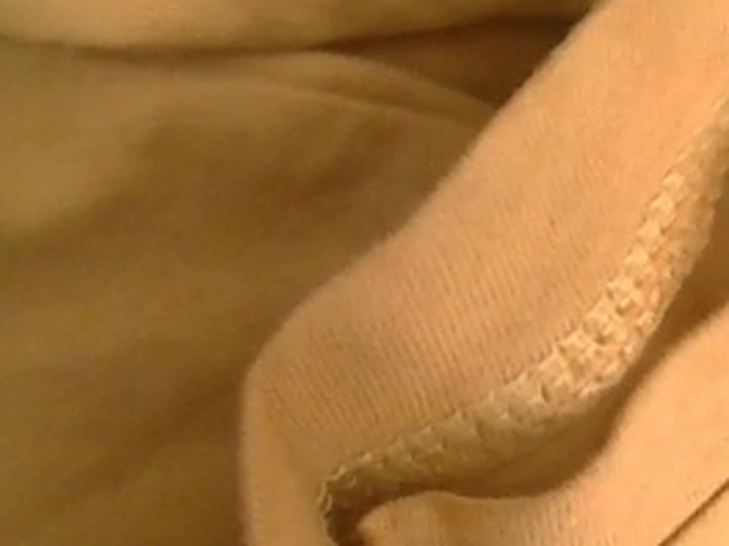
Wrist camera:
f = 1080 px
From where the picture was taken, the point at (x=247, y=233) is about 107 mm away.
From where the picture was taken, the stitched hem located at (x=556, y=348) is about 87 mm away.
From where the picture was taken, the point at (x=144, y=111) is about 100 mm away.
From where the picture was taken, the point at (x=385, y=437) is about 84 mm away.
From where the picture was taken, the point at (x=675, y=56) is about 86 mm away.
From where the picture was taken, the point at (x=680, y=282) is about 101 mm away.
